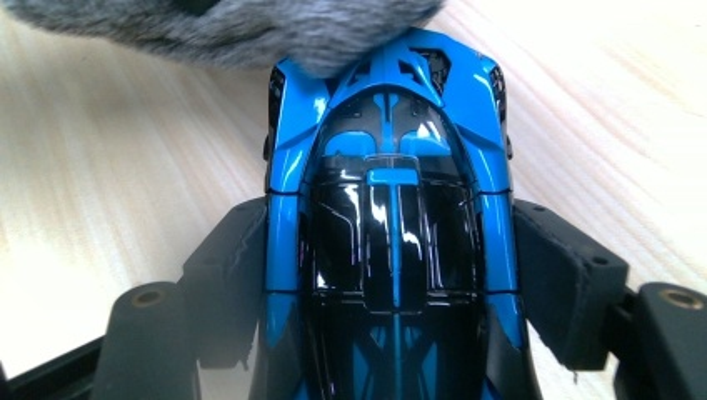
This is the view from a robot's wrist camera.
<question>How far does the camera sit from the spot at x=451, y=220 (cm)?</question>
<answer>8.0</answer>
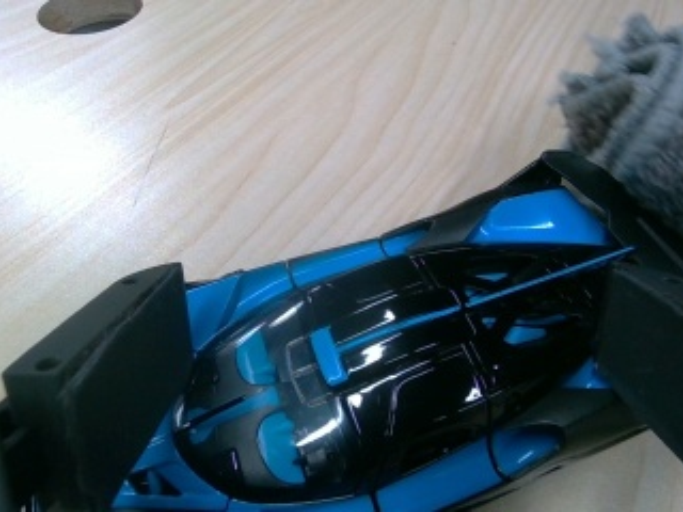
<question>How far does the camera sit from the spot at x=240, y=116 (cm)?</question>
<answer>18.5</answer>
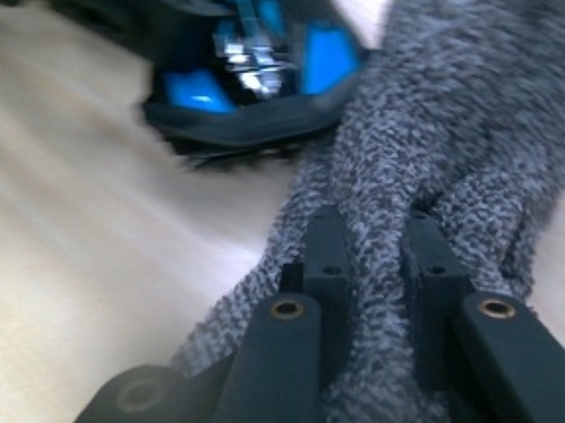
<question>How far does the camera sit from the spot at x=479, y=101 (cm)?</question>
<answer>8.9</answer>
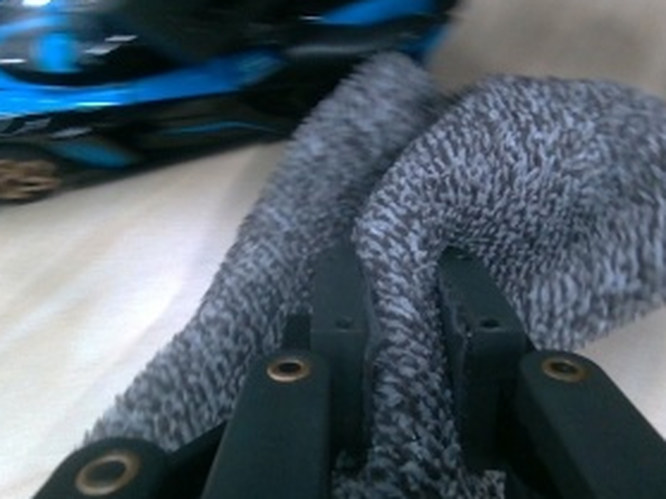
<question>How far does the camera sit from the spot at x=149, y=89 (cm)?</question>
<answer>12.0</answer>
